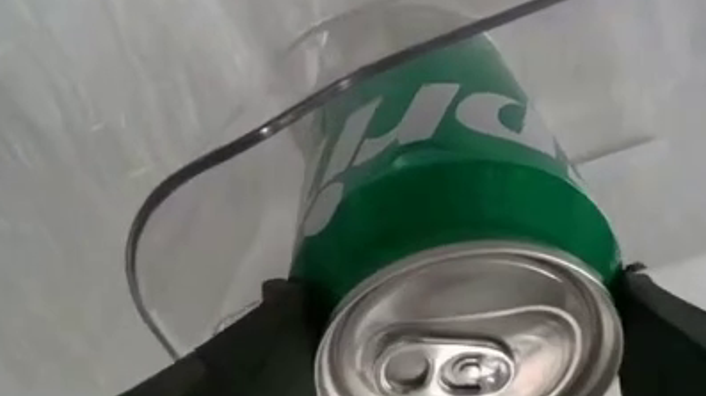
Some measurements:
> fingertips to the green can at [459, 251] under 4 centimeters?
yes
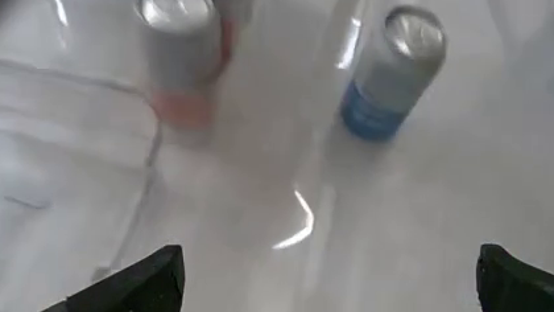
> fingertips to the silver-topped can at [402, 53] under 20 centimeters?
no
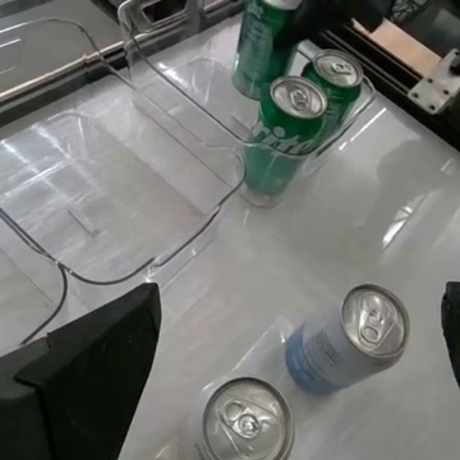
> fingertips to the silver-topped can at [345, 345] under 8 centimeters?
no
